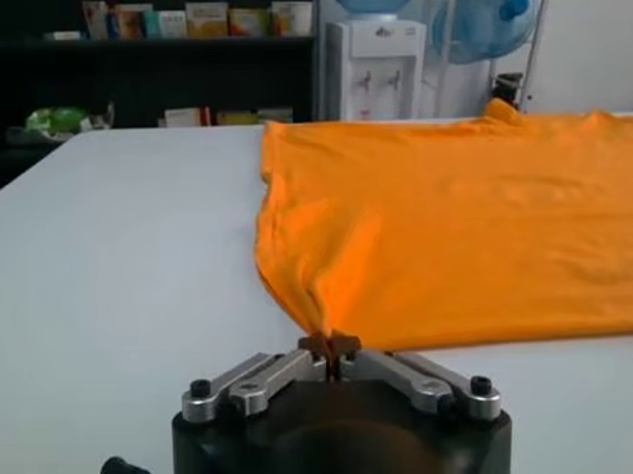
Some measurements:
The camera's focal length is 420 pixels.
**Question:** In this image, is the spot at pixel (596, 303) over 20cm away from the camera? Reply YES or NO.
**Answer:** YES

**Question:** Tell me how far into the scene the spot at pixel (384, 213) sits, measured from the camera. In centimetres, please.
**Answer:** 34.9cm

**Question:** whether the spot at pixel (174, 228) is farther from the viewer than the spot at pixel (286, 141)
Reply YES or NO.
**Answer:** NO

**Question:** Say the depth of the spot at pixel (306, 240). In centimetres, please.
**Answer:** 31.0cm

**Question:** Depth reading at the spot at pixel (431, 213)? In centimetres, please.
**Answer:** 35.0cm

